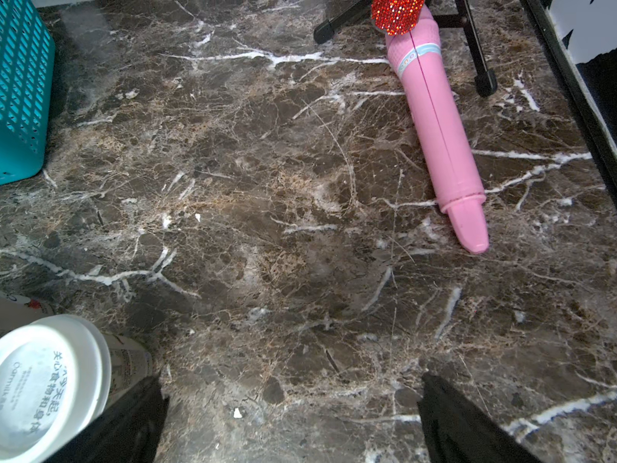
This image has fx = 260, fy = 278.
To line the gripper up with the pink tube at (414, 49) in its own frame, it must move 126 millimeters up.
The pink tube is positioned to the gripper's right.
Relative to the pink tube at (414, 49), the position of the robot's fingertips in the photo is lower.
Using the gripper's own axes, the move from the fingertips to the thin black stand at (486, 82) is 188 millimeters right, 101 millimeters up and 225 millimeters forward.
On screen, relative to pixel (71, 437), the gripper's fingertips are higher.
